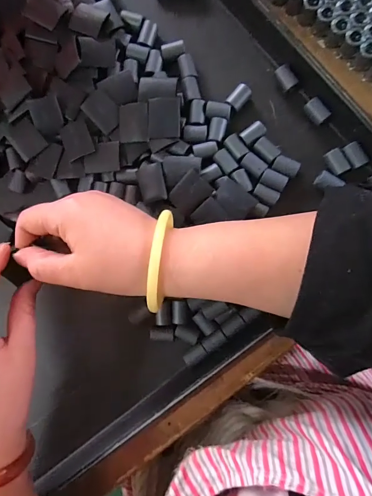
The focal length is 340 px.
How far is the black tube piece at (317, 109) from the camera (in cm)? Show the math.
Edges: (307, 101), (325, 121)
Physical size ≈ 2.2 cm
Apparent size = √((325 − 307)² + (121 − 101)²) = 27 px
Distance from the camera = focal length × physical size / apparent size = 340 × 2.2 / 27 = 27.7 cm
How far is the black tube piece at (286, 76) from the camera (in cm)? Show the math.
Edges: (278, 67), (292, 88)
Physical size ≈ 2.1 cm
Apparent size = √((292 − 278)² + (88 − 67)²) = 25 px
Distance from the camera = focal length × physical size / apparent size = 340 × 2.1 / 25 = 28.6 cm
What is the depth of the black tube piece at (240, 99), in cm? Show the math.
Edges: (248, 86), (231, 106)
Physical size ≈ 2.2 cm
Apparent size = √((248 − 231)² + (106 − 86)²) = 26 px
Distance from the camera = focal length × physical size / apparent size = 340 × 2.2 / 26 = 28.8 cm
